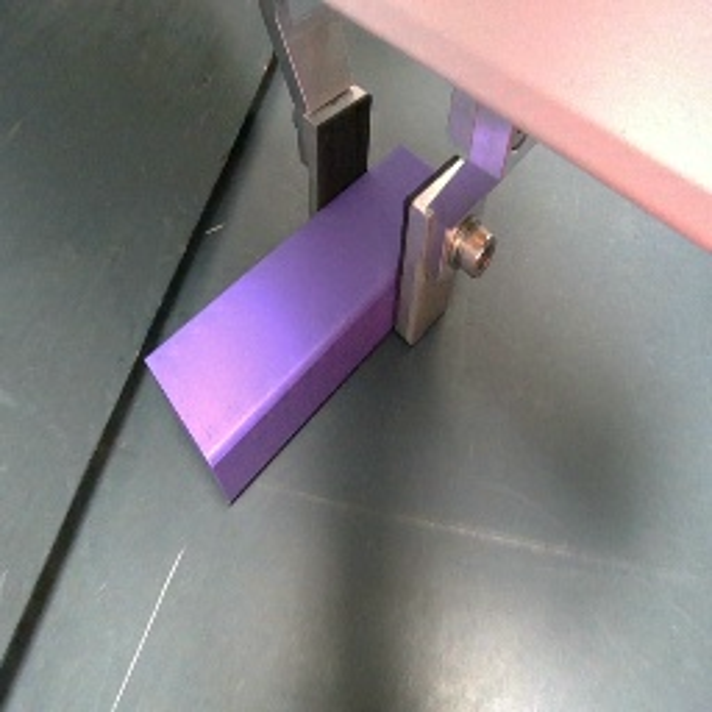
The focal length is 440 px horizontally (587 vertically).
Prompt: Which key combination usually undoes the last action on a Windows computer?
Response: Ctrl+Z

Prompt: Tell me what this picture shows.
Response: Two gripper fingers are on either side of a shiny purple bar on a dark, scratched surface, with a pinkish panel at the top right.

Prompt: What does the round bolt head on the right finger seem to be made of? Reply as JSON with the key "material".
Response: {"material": "metal"}

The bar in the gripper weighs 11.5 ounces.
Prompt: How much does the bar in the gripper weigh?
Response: The bar weighs 11.5 ounces.

Prompt: Who is nearer to the camera, the surface at 23,549 or the block @ 268,324?
Response: the surface at 23,549

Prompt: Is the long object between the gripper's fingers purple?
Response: Yes, it is.

